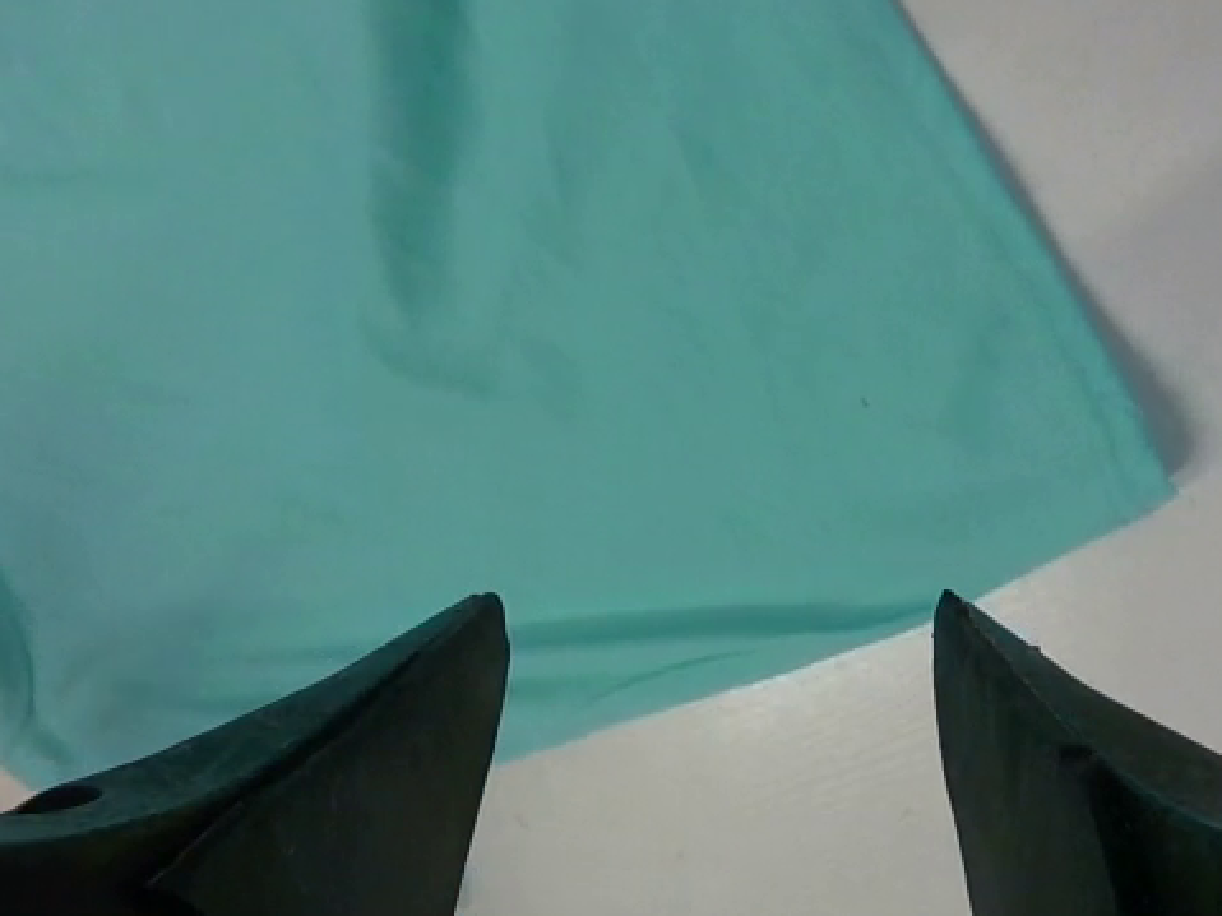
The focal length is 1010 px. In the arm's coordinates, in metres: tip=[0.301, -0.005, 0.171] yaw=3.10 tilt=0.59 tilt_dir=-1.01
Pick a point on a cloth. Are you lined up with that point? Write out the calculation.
Cloth: pixel (399, 251)
Spot straight below the gripper: (937, 359)
Gap right in the picture ≈ -0.179 m
Gap up in the picture ≈ 0.023 m
Picture right, in the arm's axes = (cos(yaw), sin(yaw)) = (cos(3.10), sin(3.10)) = (-0.999, 0.042)
Picture up, in the arm's axes = (-sin(yaw), cos(yaw)) = (-0.042, -0.999)
Move = gap right * picture right + gap up * picture up = -0.179 * (-0.999, 0.042) + 0.023 * (-0.042, -0.999) = (0.178, -0.030) m
Goal = tip + move = (0.301, -0.005) + (0.178, -0.030) = (0.479, -0.035) m
Length of the move = sqrt(0.178^2 + (-0.030)^2) = 0.181 m
Lined up (within 0.02 m)? 0.181 >= 0.02, so no
